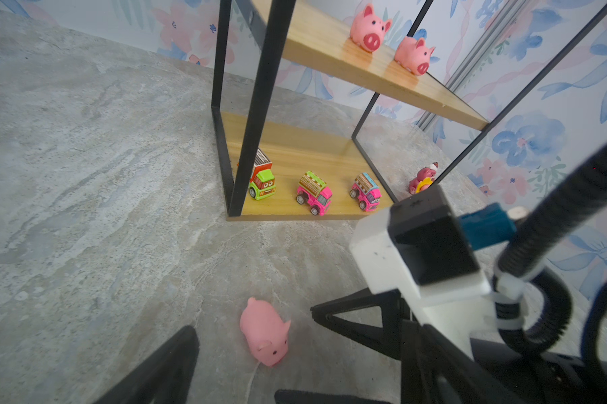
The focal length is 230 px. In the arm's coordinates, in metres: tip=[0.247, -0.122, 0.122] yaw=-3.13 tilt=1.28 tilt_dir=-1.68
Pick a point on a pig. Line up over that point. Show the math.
Pig: pixel (264, 330)
Going straight down, the gripper lands at: (248, 389)
Offset right in the picture ≈ 0.002 m
Offset up in the picture ≈ 0.031 m
Picture right, in the arm's axes = (cos(yaw), sin(yaw)) = (cos(-3.13), sin(-3.13)) = (-1.000, -0.012)
Picture up, in the arm's axes = (-sin(yaw), cos(yaw)) = (0.012, -1.000)
Move = offset right × picture right + offset up × picture up = 0.002 × (-1.000, -0.012) + 0.031 × (0.012, -1.000) = (-0.002, -0.031) m
New position = tip + move = (0.247, -0.122) + (-0.002, -0.031) = (0.245, -0.153) m
Distance to move = √((-0.002)² + (-0.031)²) = 0.031 m
Lined up before moving (within 0.02 m)? 0.031 ≥ 0.02, so no
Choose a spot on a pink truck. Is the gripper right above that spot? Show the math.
Pink truck: pixel (314, 192)
Going straight down, the gripper lands at: (248, 389)
Offset right in the picture ≈ 0.044 m
Offset up in the picture ≈ 0.184 m
Picture right, in the arm's axes = (cos(yaw), sin(yaw)) = (cos(-3.13), sin(-3.13)) = (-1.000, -0.012)
Picture up, in the arm's axes = (-sin(yaw), cos(yaw)) = (0.012, -1.000)
Move = offset right × picture right + offset up × picture up = 0.044 × (-1.000, -0.012) + 0.184 × (0.012, -1.000) = (-0.042, -0.185) m
New position = tip + move = (0.247, -0.122) + (-0.042, -0.185) = (0.205, -0.307) m
Distance to move = √((-0.042)² + (-0.185)²) = 0.190 m
Lined up (within 0.02 m)? 0.190 ≥ 0.02, so no
